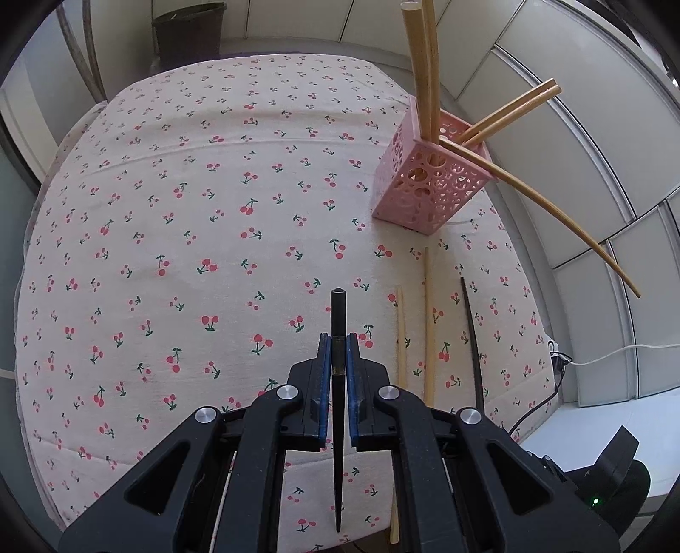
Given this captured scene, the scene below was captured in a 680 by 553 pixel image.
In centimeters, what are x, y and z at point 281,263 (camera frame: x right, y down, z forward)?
(-4.7, -1.2, 20.6)

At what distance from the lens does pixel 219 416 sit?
0.213 feet

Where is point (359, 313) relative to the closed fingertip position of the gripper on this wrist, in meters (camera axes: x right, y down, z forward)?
(0.016, -0.006, 0.076)

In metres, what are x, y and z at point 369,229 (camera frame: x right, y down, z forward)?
(0.027, -0.045, 0.238)

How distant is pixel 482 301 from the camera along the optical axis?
0.243 metres

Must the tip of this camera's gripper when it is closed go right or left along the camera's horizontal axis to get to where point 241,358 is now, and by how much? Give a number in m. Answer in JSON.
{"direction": "left", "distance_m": 0.070}

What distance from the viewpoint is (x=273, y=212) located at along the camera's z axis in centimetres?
22.1

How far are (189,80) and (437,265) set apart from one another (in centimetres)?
43.3

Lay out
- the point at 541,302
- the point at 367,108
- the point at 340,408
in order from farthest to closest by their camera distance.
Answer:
the point at 541,302 → the point at 367,108 → the point at 340,408

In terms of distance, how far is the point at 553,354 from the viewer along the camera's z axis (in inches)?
19.82

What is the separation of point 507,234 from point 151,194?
41.6cm

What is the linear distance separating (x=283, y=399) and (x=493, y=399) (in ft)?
0.757

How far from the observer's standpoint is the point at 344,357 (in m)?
0.113

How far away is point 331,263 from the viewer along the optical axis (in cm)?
21.7

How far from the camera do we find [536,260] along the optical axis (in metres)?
0.639

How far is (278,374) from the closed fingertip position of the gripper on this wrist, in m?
0.072

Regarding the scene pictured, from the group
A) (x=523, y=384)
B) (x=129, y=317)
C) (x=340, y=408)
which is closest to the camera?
(x=340, y=408)

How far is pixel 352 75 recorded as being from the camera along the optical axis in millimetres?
341

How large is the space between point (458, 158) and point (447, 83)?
1.031 metres

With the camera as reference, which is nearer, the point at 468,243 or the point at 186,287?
the point at 186,287

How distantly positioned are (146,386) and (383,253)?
0.747 ft

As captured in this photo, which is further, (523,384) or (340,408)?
(523,384)

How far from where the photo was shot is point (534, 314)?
258 mm

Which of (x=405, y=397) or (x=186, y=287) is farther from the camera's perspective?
(x=186, y=287)

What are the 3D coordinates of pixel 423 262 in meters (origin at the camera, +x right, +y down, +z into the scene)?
(0.079, -0.015, 0.241)

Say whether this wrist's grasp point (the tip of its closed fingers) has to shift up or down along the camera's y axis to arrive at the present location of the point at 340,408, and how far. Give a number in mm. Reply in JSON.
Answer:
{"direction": "down", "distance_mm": 31}

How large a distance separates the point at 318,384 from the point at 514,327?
0.853 ft
